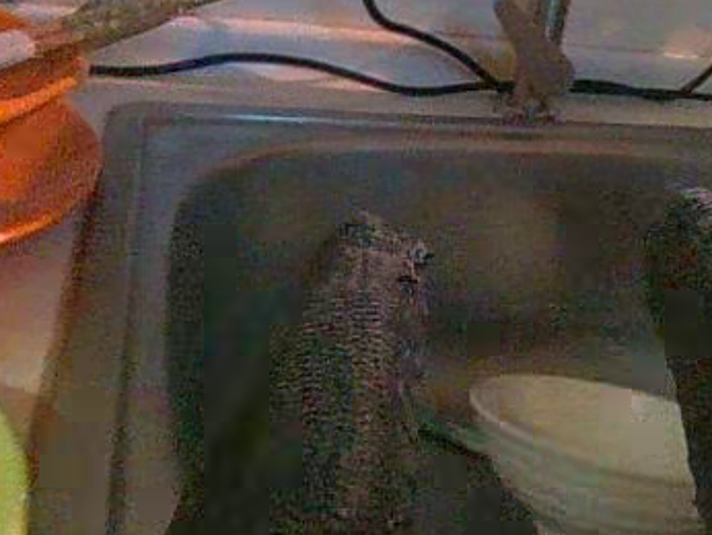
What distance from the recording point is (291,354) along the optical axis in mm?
72

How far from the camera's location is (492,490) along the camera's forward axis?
46.4 centimetres

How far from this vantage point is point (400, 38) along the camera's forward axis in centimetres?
52.8

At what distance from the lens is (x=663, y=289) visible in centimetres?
9.3

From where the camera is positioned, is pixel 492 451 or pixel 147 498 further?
pixel 492 451

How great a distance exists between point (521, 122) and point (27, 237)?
299mm

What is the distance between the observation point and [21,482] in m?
0.21

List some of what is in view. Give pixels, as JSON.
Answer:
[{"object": "small white bowl", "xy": [579, 461]}]

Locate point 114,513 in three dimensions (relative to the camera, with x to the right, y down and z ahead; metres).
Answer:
(-0.060, 0.062, 0.226)

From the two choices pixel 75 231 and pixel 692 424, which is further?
pixel 75 231

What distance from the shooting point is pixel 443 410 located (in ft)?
1.71

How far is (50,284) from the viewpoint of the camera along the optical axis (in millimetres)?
315

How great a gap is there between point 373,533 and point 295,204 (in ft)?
1.32

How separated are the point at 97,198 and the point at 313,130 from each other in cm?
13.8

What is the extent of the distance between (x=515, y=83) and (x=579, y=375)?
199 mm

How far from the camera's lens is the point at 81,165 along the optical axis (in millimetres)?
374

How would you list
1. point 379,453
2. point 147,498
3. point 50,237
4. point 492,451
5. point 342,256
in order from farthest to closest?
point 492,451 → point 50,237 → point 147,498 → point 342,256 → point 379,453

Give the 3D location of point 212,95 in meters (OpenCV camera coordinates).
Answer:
(-0.082, -0.100, 0.493)
